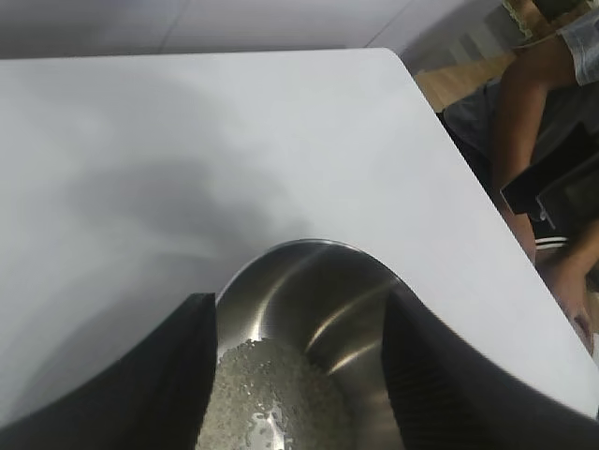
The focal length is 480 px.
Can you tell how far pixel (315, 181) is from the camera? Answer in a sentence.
The camera is separated from pixel (315, 181) by 0.525 metres.

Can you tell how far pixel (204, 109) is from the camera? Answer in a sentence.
The camera is separated from pixel (204, 109) by 0.477 metres.

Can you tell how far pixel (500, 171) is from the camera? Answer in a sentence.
The camera is separated from pixel (500, 171) by 1.047 metres.

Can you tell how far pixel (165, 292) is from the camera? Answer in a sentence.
The camera is separated from pixel (165, 292) by 0.357 metres.

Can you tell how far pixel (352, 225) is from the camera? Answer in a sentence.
The camera is separated from pixel (352, 225) by 0.525 metres.

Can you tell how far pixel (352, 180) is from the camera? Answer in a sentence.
The camera is separated from pixel (352, 180) by 0.565 metres.

